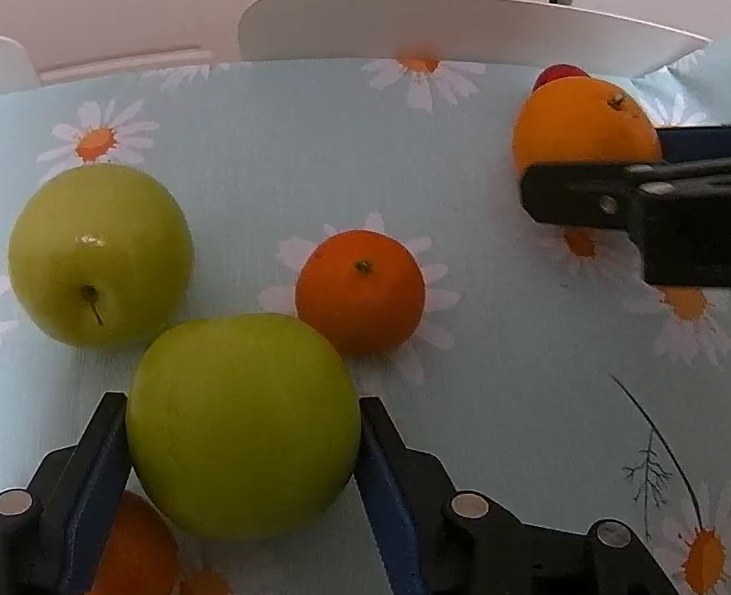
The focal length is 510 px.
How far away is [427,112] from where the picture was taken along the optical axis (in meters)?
0.210

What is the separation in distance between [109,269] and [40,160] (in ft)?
0.366

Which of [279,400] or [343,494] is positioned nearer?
[279,400]

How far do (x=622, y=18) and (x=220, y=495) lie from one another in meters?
0.272

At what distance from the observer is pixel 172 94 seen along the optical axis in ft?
0.662

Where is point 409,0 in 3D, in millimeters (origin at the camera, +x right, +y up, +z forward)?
(26, 130, 200)

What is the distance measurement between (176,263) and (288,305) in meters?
0.042

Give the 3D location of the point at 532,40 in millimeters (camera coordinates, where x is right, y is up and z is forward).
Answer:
(89, 123, 222)

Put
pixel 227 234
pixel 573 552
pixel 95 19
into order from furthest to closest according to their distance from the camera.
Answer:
1. pixel 95 19
2. pixel 227 234
3. pixel 573 552

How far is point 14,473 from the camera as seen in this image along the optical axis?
120 millimetres

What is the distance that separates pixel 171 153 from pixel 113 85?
2.36 inches

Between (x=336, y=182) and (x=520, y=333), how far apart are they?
0.279 ft

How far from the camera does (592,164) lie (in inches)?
5.24

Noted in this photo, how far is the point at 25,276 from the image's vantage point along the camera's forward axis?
0.110 m

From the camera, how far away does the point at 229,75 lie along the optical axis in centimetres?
20.9

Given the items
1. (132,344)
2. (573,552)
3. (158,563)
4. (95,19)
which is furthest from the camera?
(95,19)

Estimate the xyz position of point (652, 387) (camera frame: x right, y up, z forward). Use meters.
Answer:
(0.104, -0.032, 0.158)

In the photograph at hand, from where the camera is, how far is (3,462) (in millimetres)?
121

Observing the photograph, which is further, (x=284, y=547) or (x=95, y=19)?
(x=95, y=19)

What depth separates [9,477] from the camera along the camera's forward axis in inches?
4.68

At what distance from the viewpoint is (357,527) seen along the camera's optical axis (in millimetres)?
129

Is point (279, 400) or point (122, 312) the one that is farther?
point (122, 312)

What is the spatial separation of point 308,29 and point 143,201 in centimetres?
13.1
